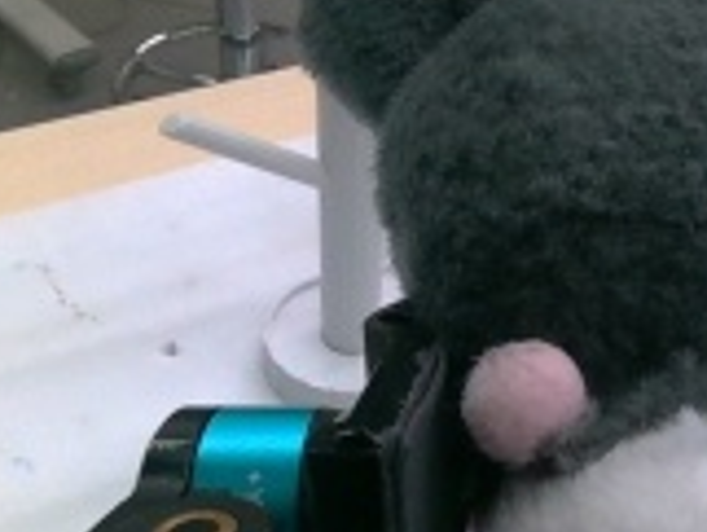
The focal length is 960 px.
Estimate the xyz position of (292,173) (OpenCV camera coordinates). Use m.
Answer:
(-0.015, -0.025, 0.274)

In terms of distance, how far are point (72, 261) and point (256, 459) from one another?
0.308 metres

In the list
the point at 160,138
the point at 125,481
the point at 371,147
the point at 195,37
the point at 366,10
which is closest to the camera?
the point at 366,10

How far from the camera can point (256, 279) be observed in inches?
14.63

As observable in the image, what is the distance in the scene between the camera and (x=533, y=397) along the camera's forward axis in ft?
0.257

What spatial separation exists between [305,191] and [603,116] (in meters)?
0.334

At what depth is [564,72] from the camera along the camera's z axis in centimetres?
8.3

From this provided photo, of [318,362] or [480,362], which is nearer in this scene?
[480,362]

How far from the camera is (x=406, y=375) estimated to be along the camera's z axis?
0.085 m

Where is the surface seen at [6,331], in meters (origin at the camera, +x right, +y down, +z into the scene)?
(-0.112, 0.023, 0.351)

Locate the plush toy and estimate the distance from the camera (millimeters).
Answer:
[682,235], 75 millimeters

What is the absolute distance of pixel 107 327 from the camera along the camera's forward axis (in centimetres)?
35.3

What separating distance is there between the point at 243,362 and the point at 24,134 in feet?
0.613

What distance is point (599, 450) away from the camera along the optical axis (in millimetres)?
76

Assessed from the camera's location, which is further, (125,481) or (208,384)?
(208,384)

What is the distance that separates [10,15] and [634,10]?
1693mm

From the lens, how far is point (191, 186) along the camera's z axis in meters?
0.412

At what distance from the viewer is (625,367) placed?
78mm
